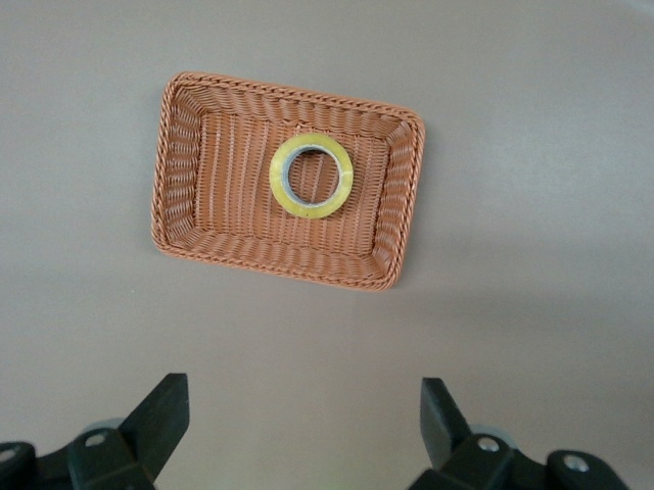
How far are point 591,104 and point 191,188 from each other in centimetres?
58.7

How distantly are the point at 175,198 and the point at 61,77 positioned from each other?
248mm

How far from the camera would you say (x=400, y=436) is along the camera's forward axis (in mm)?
642

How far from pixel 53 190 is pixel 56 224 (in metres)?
0.051

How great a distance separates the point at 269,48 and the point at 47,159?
371 millimetres

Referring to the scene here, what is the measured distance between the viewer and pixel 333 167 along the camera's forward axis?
57.5 cm

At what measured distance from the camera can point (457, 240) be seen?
593 mm

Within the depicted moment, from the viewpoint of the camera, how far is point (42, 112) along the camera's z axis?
578 millimetres

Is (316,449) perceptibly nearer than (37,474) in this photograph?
No

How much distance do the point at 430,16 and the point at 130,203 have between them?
1.681ft

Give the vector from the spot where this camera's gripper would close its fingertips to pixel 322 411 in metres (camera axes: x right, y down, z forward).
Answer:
(-0.002, 0.201, 0.475)

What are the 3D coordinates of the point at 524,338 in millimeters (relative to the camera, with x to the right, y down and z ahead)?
(303, 139, 613)

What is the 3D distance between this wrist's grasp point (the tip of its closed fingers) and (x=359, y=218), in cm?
43.7

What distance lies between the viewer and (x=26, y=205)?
0.599 meters

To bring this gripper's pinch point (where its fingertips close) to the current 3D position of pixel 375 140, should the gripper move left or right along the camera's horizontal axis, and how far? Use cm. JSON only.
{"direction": "right", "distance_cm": 7.5}

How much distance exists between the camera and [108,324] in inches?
24.62

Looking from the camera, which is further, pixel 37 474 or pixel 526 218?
pixel 526 218

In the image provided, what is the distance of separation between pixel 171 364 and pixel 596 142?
2.388 ft

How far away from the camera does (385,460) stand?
0.650m

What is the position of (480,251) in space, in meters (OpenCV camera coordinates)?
(0.226, 0.003, 0.594)

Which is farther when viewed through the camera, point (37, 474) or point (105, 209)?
point (105, 209)

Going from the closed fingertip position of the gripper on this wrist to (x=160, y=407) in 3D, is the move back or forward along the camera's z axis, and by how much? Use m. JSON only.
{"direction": "back", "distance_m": 0.037}

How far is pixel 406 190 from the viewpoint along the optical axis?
52.3cm

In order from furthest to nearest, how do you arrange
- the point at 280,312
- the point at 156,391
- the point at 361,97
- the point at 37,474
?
the point at 280,312 → the point at 361,97 → the point at 156,391 → the point at 37,474

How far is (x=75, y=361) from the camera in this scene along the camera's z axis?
0.636 m

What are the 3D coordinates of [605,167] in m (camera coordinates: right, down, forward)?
(0.401, -0.119, 0.572)

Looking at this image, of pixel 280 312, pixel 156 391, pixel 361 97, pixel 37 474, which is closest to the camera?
pixel 37 474
